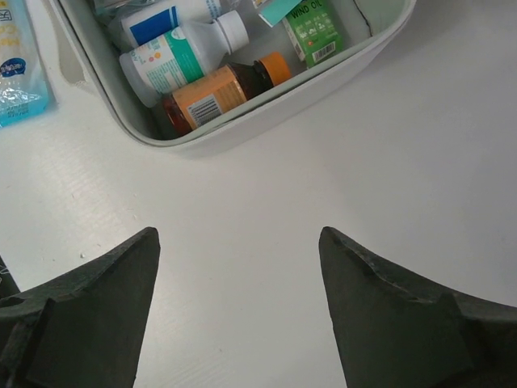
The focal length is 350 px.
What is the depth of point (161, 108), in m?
0.297
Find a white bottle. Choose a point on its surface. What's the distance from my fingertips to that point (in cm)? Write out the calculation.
Where the fingertips would meet: pixel (238, 234), depth ≈ 14.9 cm
White bottle: pixel (170, 62), depth ≈ 26.2 cm
Forward = object depth - fingertip depth = 26.2 - 14.9 = 11.3 cm
Right of the fingertips ≈ -5.4 cm
Down from the fingertips ≈ -11.7 cm
Total distance = sqrt(forward^2 + right^2 + down^2) = sqrt(11.3^2 + (-5.4)^2 + (-11.7)^2) = 17.1 cm
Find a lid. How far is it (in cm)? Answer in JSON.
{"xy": [231, 24], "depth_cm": 27.0}
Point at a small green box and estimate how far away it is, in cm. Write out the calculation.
Location: (309, 26)
Opposite edges: (292, 40), (333, 22)
Size in pixels = sqrt((333 - 292)^2 + (40 - 22)^2) = 45 px
Actual size ≈ 3.5 cm
Depth = focal length * actual size / size in pixels = 350 * 3.5 / 45 = 27.2 cm
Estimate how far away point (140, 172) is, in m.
0.316
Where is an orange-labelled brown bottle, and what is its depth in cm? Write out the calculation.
Location: (198, 103)
Opposite edges: (170, 118), (282, 58)
Size in pixels = sqrt((282 - 170)^2 + (118 - 58)^2) = 127 px
Actual size ≈ 9.9 cm
Depth = focal length * actual size / size in pixels = 350 * 9.9 / 127 = 27.3 cm
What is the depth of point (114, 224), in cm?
31.7
